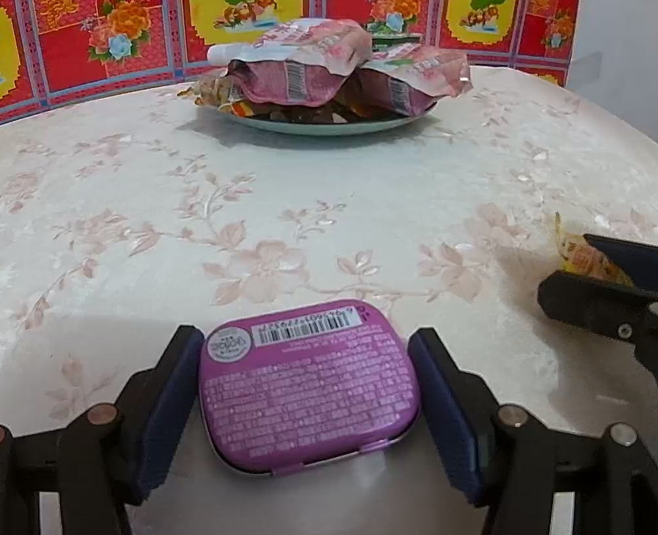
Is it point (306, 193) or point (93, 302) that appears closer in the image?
point (93, 302)

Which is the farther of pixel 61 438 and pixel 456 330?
pixel 456 330

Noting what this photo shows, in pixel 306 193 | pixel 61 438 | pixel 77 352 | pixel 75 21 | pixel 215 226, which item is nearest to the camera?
pixel 61 438

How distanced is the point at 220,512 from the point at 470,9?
1.717 feet

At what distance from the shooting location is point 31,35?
252mm

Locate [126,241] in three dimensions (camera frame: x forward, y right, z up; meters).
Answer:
(0.162, -0.089, 0.010)

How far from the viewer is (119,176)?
203 mm

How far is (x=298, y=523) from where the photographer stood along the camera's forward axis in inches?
3.45

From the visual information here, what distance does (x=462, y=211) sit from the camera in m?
0.19

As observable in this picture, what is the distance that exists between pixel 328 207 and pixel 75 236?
0.12 meters

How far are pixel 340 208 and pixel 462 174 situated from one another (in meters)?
0.08

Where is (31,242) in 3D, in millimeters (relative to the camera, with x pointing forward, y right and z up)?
(157, -145, 9)

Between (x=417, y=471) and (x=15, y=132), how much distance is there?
1.252ft

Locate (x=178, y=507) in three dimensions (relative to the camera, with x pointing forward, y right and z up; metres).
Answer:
(0.087, -0.038, -0.064)

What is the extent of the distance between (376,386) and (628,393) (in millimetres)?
101

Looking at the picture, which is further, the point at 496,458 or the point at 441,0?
the point at 441,0

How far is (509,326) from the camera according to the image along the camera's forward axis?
137 millimetres

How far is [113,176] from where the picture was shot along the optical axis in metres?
0.20

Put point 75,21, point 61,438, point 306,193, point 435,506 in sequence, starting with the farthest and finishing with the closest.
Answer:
point 75,21 → point 306,193 → point 435,506 → point 61,438

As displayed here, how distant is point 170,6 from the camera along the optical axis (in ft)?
0.97

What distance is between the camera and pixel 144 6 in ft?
0.93

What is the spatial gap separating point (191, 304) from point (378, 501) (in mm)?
91

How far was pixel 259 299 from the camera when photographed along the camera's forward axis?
0.14 meters
